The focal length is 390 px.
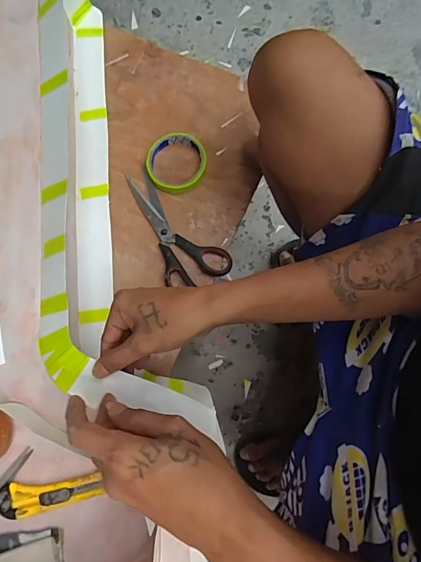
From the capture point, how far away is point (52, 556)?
0.43m

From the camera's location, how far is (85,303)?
56.1 cm

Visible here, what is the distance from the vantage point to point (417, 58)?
2.988ft

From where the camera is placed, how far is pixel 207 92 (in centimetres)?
61.8

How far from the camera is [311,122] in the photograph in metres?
0.41

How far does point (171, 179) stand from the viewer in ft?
1.95

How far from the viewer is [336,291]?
35.3cm

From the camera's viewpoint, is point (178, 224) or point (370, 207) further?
point (178, 224)

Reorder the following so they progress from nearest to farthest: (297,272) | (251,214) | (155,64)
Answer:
1. (297,272)
2. (155,64)
3. (251,214)

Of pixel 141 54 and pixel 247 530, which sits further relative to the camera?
pixel 141 54

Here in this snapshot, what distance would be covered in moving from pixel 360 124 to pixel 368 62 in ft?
2.18

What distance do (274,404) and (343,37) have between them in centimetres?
85.0

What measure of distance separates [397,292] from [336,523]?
240 mm

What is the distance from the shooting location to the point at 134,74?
0.64 metres

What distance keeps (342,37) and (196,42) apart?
0.34 m

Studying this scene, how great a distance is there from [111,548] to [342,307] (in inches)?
14.65

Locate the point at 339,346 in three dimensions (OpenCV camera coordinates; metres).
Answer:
(0.143, 0.072, 0.438)

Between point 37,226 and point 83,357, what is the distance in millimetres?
161

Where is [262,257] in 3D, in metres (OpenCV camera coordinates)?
(0.107, -0.047, 0.814)

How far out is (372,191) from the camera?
40.5 cm

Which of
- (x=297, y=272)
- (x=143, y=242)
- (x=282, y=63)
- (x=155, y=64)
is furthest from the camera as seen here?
(x=155, y=64)

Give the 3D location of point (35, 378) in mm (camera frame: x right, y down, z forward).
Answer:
(-180, 100, 406)

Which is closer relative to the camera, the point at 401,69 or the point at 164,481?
the point at 164,481
